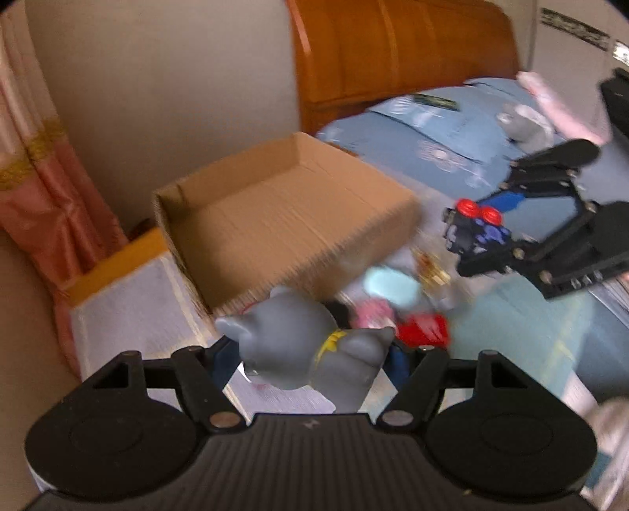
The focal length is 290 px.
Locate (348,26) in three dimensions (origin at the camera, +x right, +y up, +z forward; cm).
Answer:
(11.8, 74.6, 69.4)

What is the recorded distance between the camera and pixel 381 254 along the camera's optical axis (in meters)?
0.326

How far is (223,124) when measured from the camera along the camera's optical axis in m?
0.865

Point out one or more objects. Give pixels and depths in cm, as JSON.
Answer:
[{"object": "red toy", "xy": [423, 330], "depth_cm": 24.9}, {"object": "pale blue lid", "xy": [389, 285], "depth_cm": 29.5}]

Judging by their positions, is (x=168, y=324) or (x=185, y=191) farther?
(x=185, y=191)

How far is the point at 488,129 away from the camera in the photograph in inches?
28.46

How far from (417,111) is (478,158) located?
245 mm

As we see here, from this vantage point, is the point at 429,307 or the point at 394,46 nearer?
the point at 429,307

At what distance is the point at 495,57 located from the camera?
3.631ft

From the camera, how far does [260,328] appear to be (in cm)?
12.0

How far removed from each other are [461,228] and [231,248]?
0.263 meters

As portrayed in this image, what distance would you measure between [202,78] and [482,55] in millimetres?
1384

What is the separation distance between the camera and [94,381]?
0.215 ft

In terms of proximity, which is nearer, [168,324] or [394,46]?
[168,324]

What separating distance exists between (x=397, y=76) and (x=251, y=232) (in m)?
0.916

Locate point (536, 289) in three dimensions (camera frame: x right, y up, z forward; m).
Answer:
(0.290, -0.034, 0.296)

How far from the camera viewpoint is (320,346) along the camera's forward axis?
12.0cm

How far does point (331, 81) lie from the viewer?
2.530 ft
